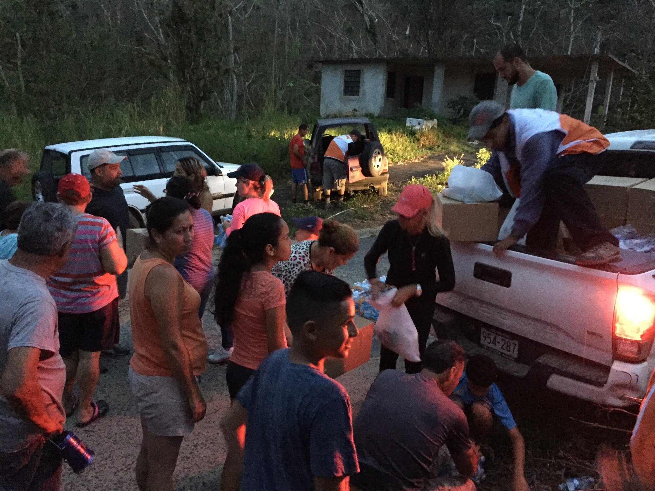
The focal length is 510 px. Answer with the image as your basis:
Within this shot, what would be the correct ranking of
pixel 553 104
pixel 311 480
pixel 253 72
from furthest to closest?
pixel 253 72
pixel 553 104
pixel 311 480

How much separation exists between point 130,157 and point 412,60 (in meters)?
19.8

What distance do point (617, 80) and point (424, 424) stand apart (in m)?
28.7

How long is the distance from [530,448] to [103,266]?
311 cm

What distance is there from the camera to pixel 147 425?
7.89 feet

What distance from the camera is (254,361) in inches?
101

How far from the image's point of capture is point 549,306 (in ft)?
10.2

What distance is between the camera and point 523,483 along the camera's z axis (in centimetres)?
289

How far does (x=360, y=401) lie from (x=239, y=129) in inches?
552

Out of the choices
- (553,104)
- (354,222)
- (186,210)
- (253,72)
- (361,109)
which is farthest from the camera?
(253,72)

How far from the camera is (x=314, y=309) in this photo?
1623 mm

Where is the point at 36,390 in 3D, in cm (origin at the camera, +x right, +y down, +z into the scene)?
(-110, 55, 194)

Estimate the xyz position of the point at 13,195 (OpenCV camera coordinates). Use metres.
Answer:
(-2.66, -0.42, 4.34)

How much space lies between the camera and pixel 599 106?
70.7 ft

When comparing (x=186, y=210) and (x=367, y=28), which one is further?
(x=367, y=28)

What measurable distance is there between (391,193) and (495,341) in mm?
9390

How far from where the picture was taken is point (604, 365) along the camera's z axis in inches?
115

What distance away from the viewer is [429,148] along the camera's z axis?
19.9 metres

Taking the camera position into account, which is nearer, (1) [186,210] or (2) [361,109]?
(1) [186,210]

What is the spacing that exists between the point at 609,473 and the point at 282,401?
2.43 metres

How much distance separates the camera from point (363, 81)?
26781 millimetres

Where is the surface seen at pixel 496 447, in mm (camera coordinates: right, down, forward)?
(1146, 1373, 3477)

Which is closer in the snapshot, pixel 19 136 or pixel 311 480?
pixel 311 480
